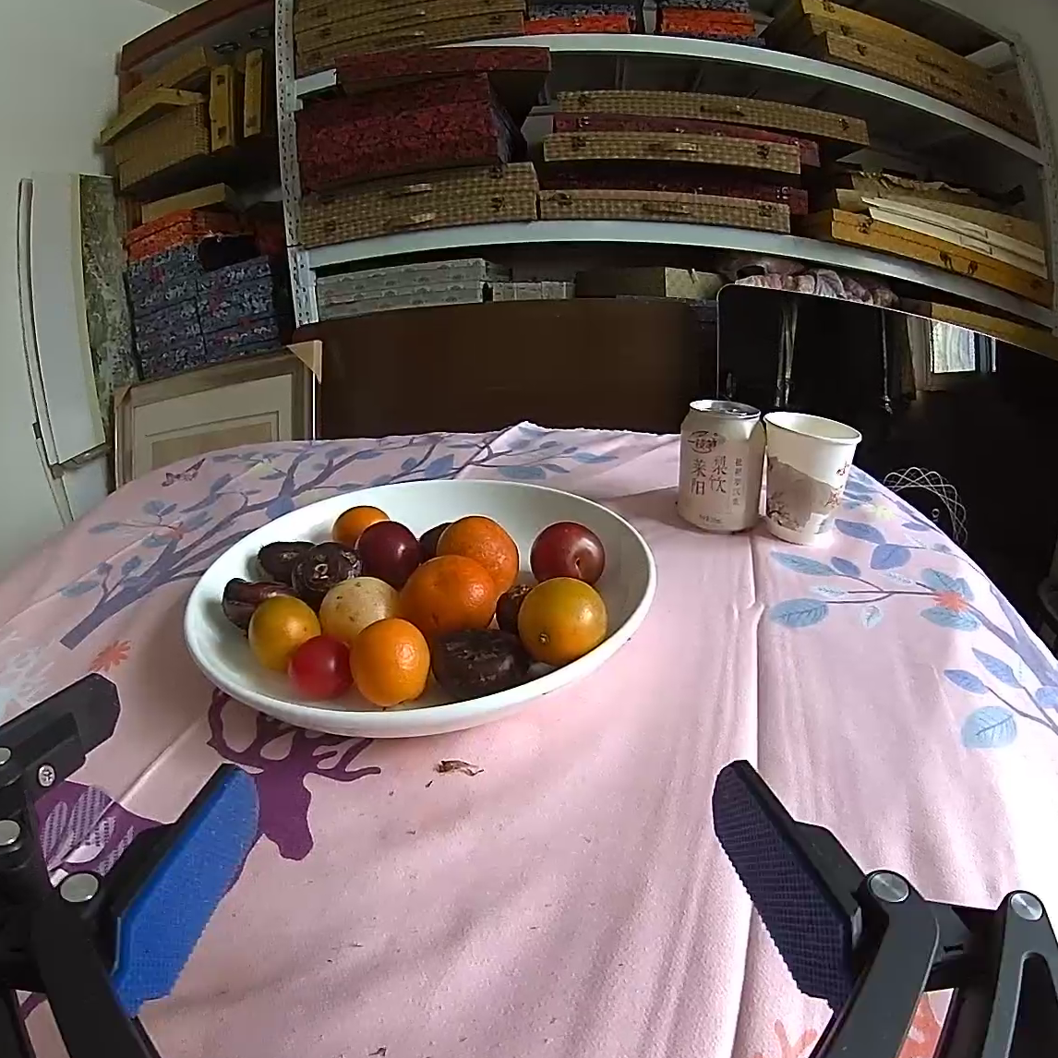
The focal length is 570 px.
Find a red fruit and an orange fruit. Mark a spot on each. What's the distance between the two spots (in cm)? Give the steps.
Red fruit: pixel (567, 551), depth: about 30.2 cm
Orange fruit: pixel (388, 655), depth: about 23.0 cm
Difference across the image: about 9.7 cm
Depth difference = 30.2 - 23.0 = 7.2 cm
Straight-line distance = sqrt(difference across the image^2 + depth difference^2) = sqrt(9.7^2 + 7.2^2) = 12.1 cm
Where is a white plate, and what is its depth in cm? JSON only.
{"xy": [434, 718], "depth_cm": 20.1}
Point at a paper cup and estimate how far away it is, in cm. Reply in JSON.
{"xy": [808, 451], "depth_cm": 32.5}
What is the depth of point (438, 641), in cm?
24.9
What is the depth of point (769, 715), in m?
0.23
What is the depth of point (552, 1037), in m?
0.13
